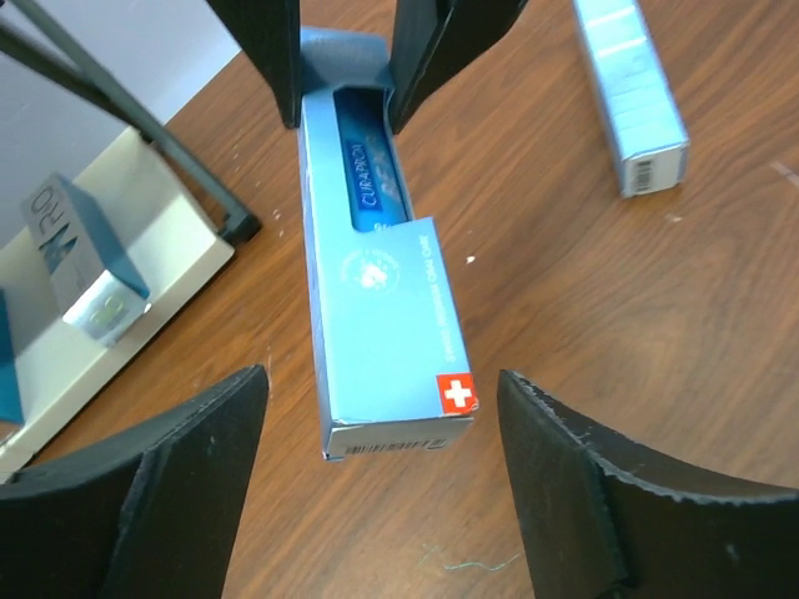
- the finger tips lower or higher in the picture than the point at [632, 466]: higher
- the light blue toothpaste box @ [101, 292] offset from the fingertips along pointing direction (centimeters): 15.9
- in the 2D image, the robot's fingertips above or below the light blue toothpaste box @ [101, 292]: below
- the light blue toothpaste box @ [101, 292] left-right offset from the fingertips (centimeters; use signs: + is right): -21.2
